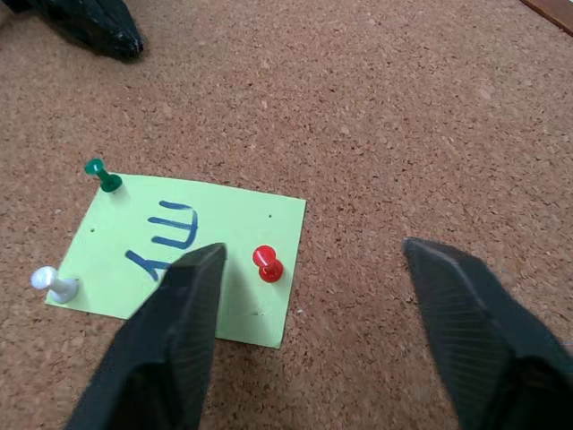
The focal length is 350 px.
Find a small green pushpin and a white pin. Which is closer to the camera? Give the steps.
Small green pushpin: at (112, 183), depth ~ 12.7 cm
White pin: at (45, 278), depth ~ 9.9 cm
Compare the depths: 9.9 < 12.7
Closer to the camera: white pin
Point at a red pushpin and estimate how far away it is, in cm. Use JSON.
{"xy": [271, 269], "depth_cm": 10.6}
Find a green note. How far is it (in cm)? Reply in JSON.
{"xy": [138, 227], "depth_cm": 11.9}
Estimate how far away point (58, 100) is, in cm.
15.2
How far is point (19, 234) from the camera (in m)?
0.120
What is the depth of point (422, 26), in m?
0.171
